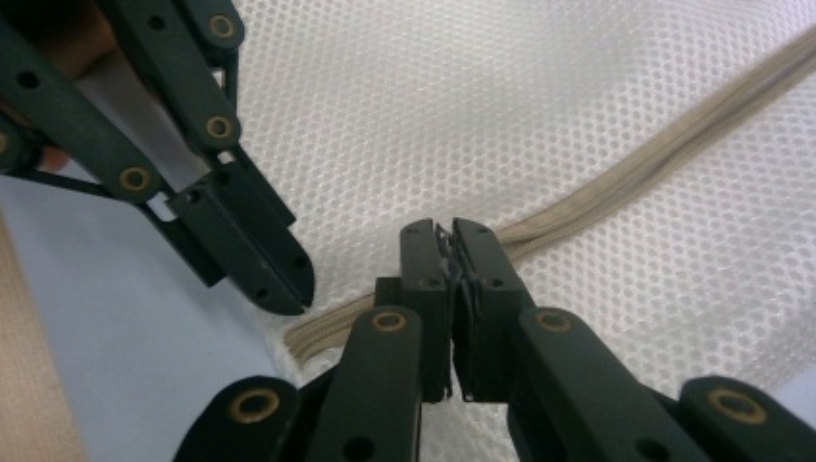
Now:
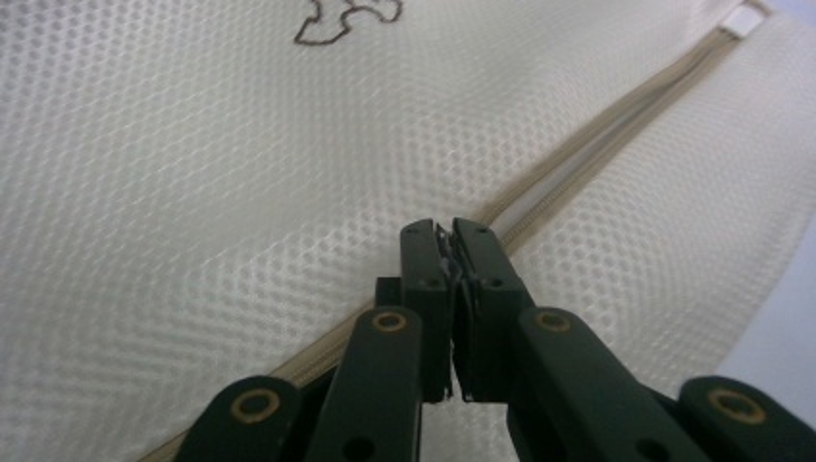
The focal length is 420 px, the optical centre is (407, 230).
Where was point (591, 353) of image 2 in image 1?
on the gripper
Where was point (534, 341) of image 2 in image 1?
on the gripper
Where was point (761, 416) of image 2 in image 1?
on the gripper
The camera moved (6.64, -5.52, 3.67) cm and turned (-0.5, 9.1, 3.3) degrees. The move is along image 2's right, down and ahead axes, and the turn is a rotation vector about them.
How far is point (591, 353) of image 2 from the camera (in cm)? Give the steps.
Match in image 1: it moves with the camera, so can't triangulate
Depth by eye ≈ 5.9 cm
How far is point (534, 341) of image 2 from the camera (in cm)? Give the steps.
Match in image 1: it moves with the camera, so can't triangulate
Depth by eye ≈ 6.2 cm
